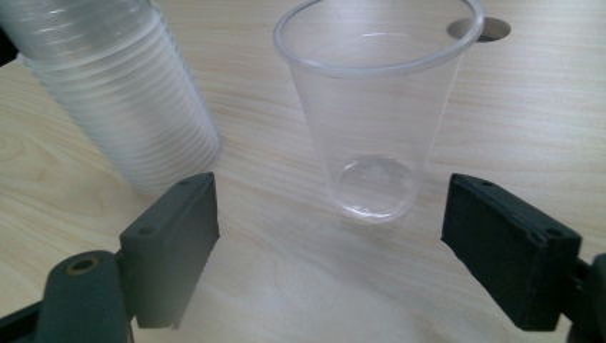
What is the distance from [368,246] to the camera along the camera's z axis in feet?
0.493

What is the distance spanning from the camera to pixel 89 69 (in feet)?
0.450

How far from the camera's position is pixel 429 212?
157mm

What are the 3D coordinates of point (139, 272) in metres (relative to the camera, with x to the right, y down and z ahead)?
(-0.035, 0.022, 0.066)

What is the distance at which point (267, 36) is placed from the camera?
0.333 m

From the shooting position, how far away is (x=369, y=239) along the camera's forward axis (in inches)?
6.02

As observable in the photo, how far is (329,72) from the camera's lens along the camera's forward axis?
0.310 ft

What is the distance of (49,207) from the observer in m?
0.208

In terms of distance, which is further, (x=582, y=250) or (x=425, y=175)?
(x=425, y=175)

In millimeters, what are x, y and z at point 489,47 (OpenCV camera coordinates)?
(150, -99, 248)

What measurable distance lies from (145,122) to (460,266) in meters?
0.169

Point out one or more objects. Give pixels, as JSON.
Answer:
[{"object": "single cup", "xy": [375, 122]}]

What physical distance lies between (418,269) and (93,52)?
17.3 cm

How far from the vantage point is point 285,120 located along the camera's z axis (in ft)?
0.749

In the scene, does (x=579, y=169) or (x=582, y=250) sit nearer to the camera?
(x=582, y=250)

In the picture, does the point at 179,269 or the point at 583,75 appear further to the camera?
the point at 583,75

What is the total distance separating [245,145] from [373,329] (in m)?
0.141

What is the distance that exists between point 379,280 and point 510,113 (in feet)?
0.461
